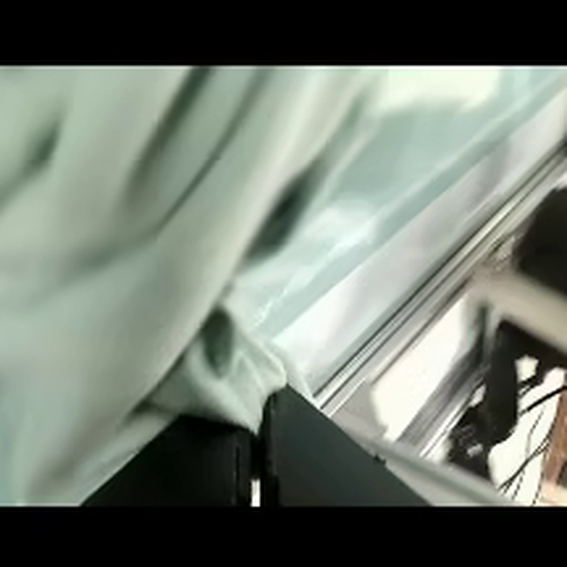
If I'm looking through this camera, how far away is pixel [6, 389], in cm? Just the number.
18.2
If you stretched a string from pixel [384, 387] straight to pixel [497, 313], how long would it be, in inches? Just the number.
5.2
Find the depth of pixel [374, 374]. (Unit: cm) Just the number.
37.5
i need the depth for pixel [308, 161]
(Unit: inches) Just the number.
10.4
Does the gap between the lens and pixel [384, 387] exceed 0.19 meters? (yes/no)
Yes
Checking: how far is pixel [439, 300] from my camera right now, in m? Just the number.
0.416
